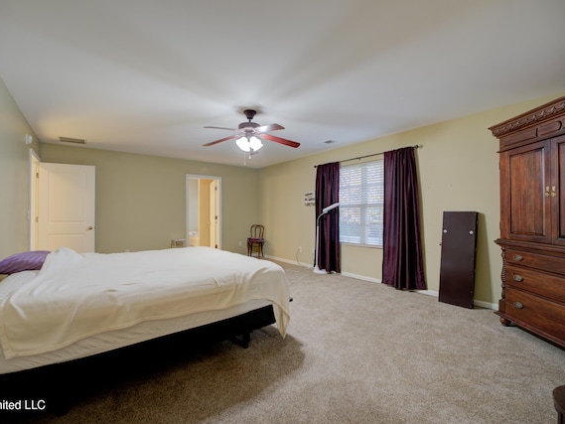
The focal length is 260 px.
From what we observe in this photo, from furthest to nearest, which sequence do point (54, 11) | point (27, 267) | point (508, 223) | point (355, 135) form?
point (355, 135) → point (508, 223) → point (27, 267) → point (54, 11)

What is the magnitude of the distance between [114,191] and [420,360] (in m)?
5.73

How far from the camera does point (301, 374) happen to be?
6.37 feet

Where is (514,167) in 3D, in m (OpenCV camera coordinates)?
(2.35, -0.46, 2.68)

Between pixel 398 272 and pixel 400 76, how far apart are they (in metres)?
2.81

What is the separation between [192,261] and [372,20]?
264cm

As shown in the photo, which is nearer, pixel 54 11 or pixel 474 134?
pixel 54 11

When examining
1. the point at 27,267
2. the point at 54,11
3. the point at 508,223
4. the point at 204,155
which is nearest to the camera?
the point at 54,11

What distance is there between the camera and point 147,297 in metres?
1.78

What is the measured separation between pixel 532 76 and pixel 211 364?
153 inches

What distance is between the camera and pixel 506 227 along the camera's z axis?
278 cm

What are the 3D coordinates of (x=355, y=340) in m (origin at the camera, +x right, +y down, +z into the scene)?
(0.70, 1.22, 2.49)

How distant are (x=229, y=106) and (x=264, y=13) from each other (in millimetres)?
1493

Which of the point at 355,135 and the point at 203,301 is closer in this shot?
the point at 203,301

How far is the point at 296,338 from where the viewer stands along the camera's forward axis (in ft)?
8.20

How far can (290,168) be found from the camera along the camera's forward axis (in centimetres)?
626

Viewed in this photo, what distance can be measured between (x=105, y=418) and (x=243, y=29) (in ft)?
8.65

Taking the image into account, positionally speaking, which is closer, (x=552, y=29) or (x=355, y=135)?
(x=552, y=29)

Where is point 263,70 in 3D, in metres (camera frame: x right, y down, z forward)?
(-0.17, -1.27, 2.32)

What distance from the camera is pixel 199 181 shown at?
24.1ft

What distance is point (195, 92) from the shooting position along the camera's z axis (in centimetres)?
271

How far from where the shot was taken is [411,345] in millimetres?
2413

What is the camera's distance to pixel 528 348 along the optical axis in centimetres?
235
